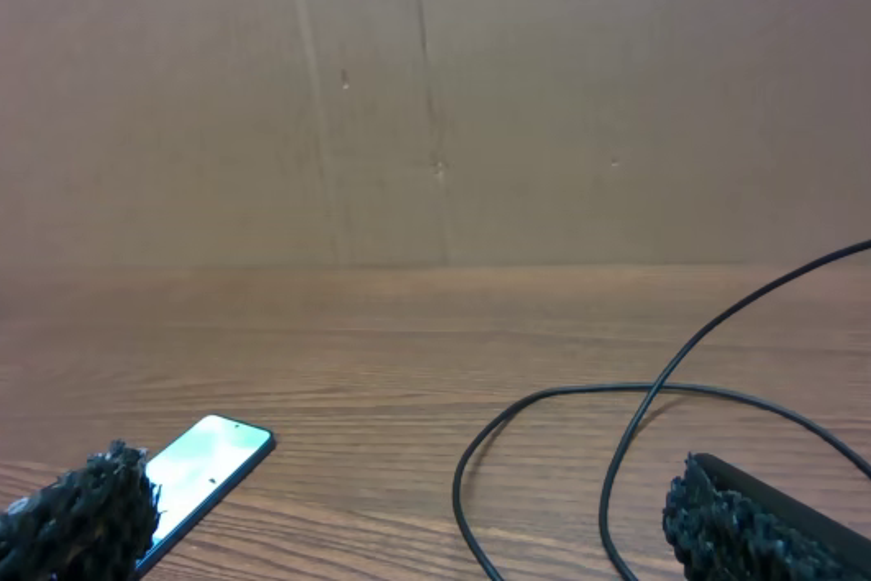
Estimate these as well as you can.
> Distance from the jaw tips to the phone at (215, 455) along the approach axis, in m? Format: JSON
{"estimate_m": 0.223}
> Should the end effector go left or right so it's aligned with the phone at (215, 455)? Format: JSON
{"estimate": "left"}
